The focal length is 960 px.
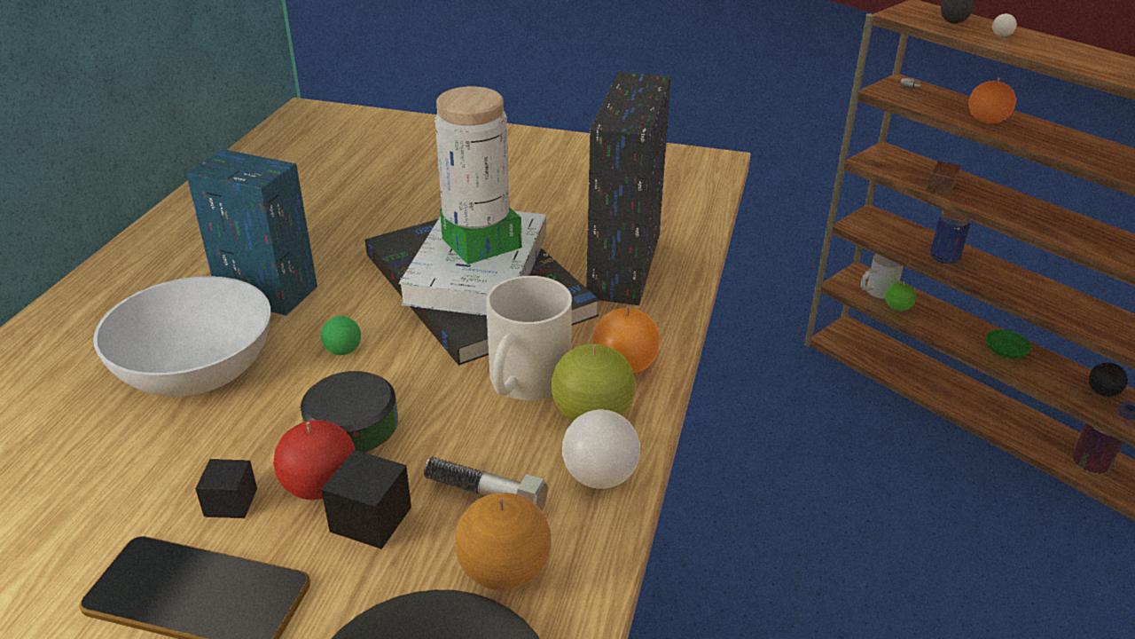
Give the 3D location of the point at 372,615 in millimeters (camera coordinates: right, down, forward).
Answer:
(-142, 216, 706)

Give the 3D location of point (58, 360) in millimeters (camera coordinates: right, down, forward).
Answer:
(-513, 41, 971)

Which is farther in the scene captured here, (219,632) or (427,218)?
(427,218)

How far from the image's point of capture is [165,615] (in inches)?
28.04

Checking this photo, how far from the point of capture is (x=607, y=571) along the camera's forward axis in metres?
0.76

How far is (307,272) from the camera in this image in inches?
41.56

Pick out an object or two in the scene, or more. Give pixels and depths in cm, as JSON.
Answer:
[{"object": "ball", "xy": [340, 335], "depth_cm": 95.6}, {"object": "cube", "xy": [226, 488], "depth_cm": 78.1}]

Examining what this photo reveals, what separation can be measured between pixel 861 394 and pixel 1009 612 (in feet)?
1.97

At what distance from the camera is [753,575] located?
1.74 m

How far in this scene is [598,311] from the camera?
1047mm

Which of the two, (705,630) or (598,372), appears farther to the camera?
(705,630)

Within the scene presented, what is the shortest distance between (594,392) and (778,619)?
992 mm

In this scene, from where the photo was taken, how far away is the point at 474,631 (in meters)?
0.70

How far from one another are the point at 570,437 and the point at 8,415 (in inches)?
21.05

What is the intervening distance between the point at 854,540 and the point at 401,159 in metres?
1.10

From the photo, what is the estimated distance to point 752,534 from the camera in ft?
5.98

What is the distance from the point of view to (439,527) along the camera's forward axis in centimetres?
79.5
